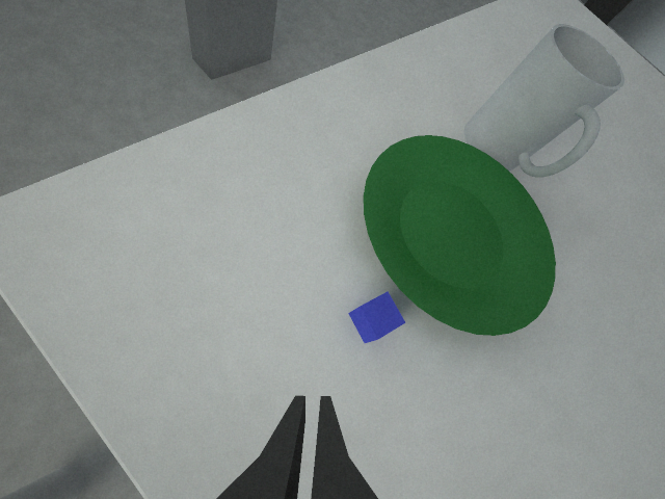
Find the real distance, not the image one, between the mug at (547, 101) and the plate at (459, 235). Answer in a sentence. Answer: The Euclidean distance from the mug at (547, 101) to the plate at (459, 235) measures 0.130 metres.
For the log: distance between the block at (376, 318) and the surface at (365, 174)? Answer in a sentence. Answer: The vector from the block at (376, 318) to the surface at (365, 174) has a length of 0.135 metres.
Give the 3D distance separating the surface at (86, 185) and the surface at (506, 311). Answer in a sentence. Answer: Between the surface at (86, 185) and the surface at (506, 311), the distance is 0.315 metres.
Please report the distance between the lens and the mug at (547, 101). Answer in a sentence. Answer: From the viewpoint of this photo, the mug at (547, 101) is 0.256 metres away.
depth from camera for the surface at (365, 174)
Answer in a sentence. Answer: From the viewpoint of this photo, the surface at (365, 174) is 0.274 metres away.
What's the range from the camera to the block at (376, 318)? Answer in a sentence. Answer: The block at (376, 318) has a depth from the camera of 0.200 metres.
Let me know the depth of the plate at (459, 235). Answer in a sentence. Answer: Seen from the camera, the plate at (459, 235) lies at a depth of 0.273 metres.
